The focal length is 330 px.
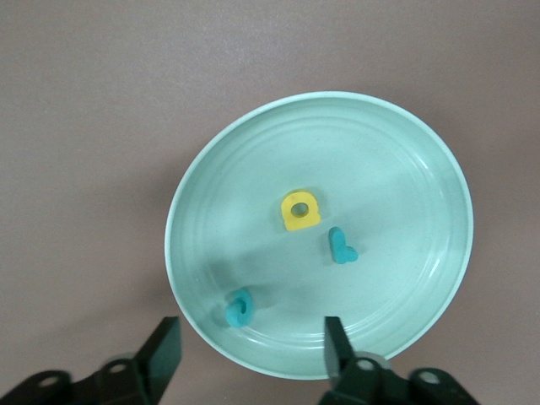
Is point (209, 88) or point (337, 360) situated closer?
point (337, 360)

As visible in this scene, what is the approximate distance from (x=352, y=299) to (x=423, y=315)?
50 mm

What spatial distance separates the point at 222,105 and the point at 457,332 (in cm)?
25.6

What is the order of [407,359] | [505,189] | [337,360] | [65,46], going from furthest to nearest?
[407,359], [505,189], [65,46], [337,360]

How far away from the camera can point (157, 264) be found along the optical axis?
23.0 cm

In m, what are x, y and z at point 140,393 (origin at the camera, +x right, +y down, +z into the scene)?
(-0.037, 0.052, 0.090)

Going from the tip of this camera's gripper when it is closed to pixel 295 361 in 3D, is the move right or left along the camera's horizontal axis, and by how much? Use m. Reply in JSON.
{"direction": "right", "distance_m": 0.027}

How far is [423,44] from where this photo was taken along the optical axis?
20.2cm

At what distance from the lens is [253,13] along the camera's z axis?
19.1cm

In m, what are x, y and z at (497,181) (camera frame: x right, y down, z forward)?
(0.161, -0.017, 0.232)

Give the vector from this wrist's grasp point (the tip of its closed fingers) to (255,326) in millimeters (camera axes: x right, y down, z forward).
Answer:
(-2, 26, 73)

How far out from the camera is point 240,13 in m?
0.19

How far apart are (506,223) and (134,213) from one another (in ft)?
0.88

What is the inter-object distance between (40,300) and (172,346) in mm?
149

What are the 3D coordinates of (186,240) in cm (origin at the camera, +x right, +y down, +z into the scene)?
(-5.5, 2.2, 20.9)

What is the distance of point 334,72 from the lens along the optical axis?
0.20 meters

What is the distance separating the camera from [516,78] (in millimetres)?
212

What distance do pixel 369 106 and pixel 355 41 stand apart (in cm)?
4.4

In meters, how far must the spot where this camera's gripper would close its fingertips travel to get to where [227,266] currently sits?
0.07

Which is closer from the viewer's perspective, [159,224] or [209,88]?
[209,88]

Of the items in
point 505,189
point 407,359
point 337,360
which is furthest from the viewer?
point 407,359

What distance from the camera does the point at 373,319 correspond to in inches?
9.59

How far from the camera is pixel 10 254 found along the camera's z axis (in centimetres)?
22.0

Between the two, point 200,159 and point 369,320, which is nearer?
point 200,159

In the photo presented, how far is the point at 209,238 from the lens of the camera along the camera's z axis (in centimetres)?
21.7

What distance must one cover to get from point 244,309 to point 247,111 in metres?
0.13

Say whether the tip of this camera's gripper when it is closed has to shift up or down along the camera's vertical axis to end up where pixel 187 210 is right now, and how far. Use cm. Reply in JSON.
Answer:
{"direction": "up", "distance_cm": 6.0}
